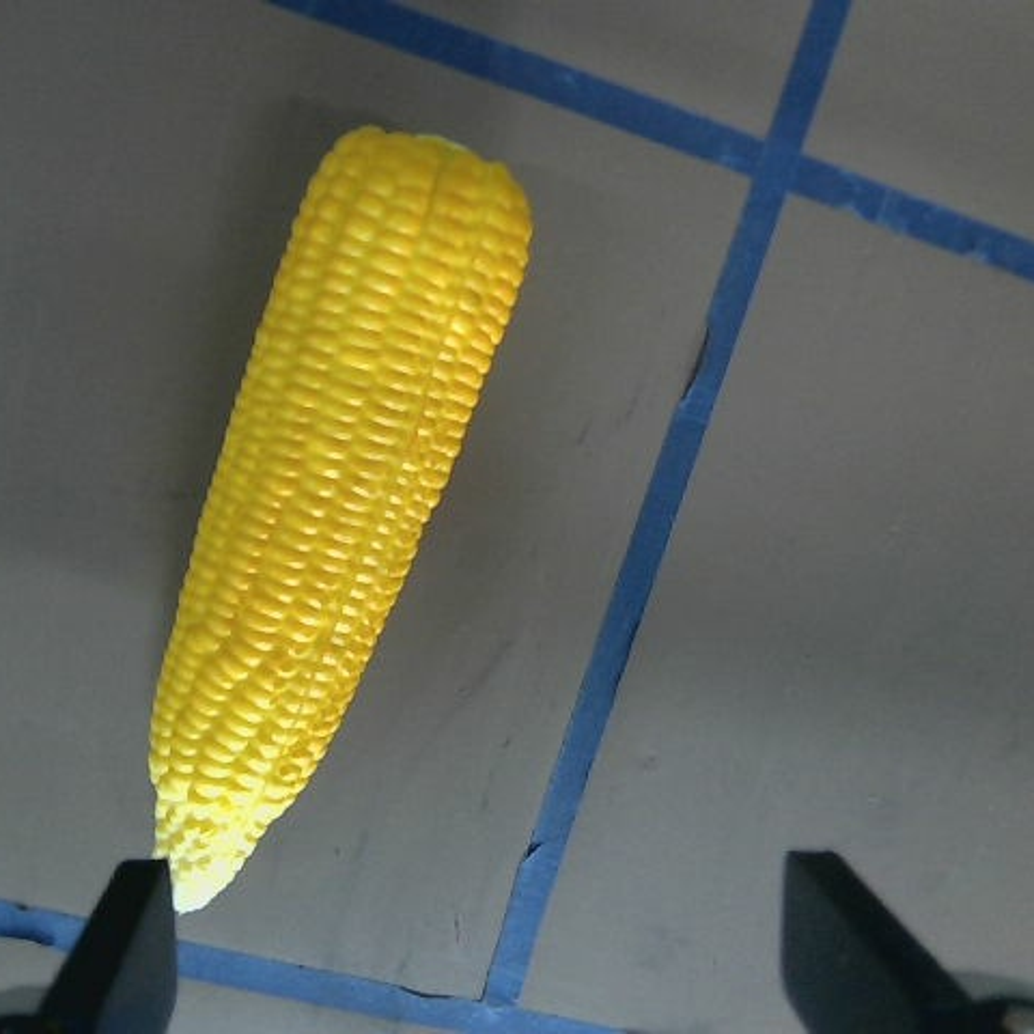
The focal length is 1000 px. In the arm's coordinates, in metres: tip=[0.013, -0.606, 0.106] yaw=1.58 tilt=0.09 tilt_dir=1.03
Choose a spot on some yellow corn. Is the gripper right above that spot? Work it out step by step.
Yellow corn: at (401, 268)
Going straight down, the gripper lands at: (410, 683)
Gap right in the picture ≈ -0.005 m
Gap up in the picture ≈ 0.101 m
Picture right, in the arm's axes = (cos(yaw), sin(yaw)) = (cos(1.58), sin(1.58)) = (-0.009, 1.000)
Picture up, in the arm's axes = (-sin(yaw), cos(yaw)) = (-1.000, -0.009)
Move = gap right × picture right + gap up × picture up = -0.005 × (-0.009, 1.000) + 0.101 × (-1.000, -0.009) = (-0.101, -0.006) m
Goal = tip + move = (0.013, -0.606) + (-0.101, -0.006) = (-0.088, -0.612) m
Length of the move = √((-0.101)² + (-0.006)²) = 0.101 m
Lined up (within 0.02 m)? 0.101 ≥ 0.02, so no
